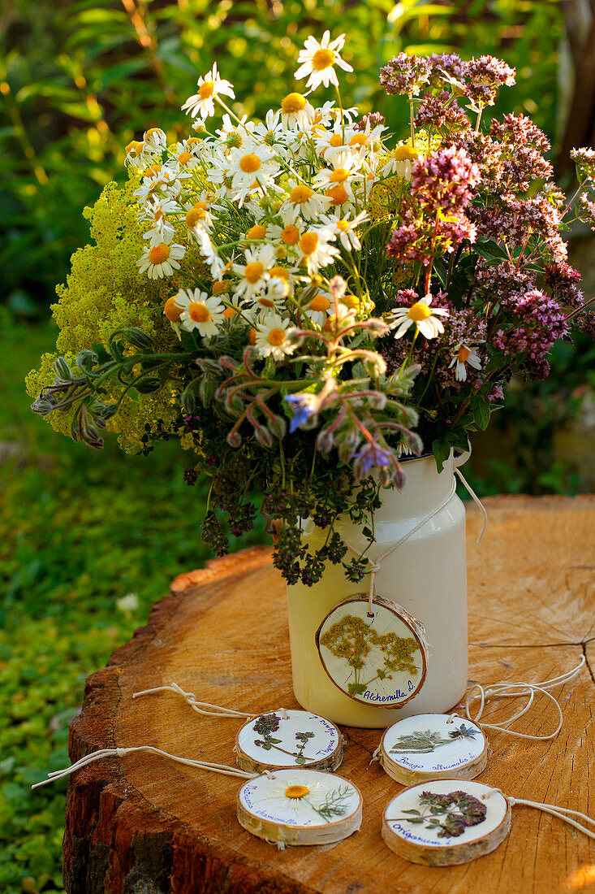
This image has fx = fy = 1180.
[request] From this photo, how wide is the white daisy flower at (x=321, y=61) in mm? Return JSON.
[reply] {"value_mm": 25}
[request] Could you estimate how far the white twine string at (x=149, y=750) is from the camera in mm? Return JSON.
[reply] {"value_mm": 519}
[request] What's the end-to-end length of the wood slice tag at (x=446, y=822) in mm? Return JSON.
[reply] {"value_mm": 49}
